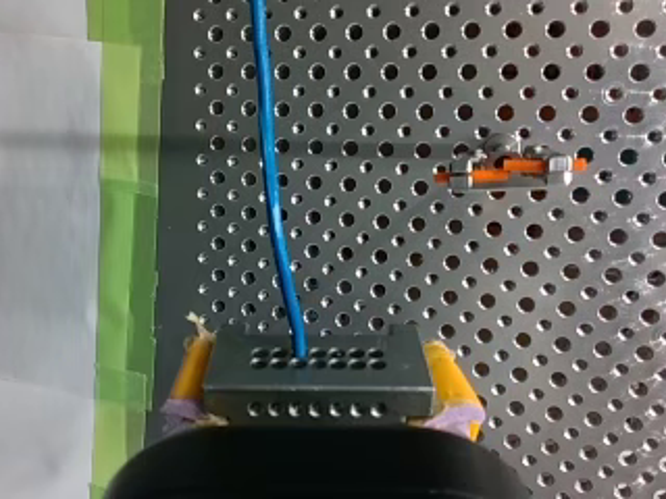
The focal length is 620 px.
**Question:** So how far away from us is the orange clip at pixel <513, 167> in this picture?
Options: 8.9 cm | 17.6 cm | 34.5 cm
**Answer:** 17.6 cm

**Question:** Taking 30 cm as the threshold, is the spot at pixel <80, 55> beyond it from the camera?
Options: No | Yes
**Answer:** Yes

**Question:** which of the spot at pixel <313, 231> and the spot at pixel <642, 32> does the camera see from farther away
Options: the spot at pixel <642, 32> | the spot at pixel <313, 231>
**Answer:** the spot at pixel <313, 231>

